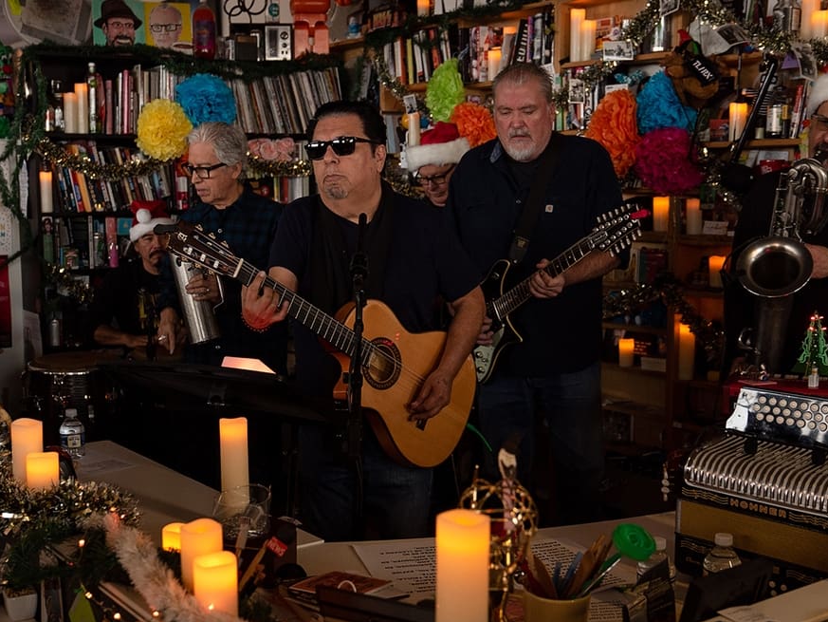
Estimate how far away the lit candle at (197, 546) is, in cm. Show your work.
Opposite edges: (191, 521), (191, 591)
True size ~ 10.3 cm
Size in pixels = 591 - 521 = 70 px
Focal length ~ 1050 px
Distance from the camera = focal length * true size / size in pixels = 1050 * 10.3 / 70 = 154.5 cm
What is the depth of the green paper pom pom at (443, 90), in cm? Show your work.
Opposite edges: (446, 60), (446, 122)
True size ~ 36.3 cm
Size in pixels = 122 - 60 = 62 px
Distance from the camera = focal length * true size / size in pixels = 1050 * 36.3 / 62 = 614.8 cm
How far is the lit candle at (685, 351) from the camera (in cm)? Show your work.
Opposite edges: (685, 324), (687, 380)
True size ~ 28.9 cm
Size in pixels = sqrt((687 - 685)**2 + (380 - 324)**2) = 56 px
Distance from the camera = focal length * true size / size in pixels = 1050 * 28.9 / 56 = 541.9 cm
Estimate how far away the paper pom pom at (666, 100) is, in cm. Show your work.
Opposite edges: (660, 71), (660, 129)
True size ~ 28.9 cm
Size in pixels = 129 - 71 = 58 px
Distance from the camera = focal length * true size / size in pixels = 1050 * 28.9 / 58 = 523.2 cm
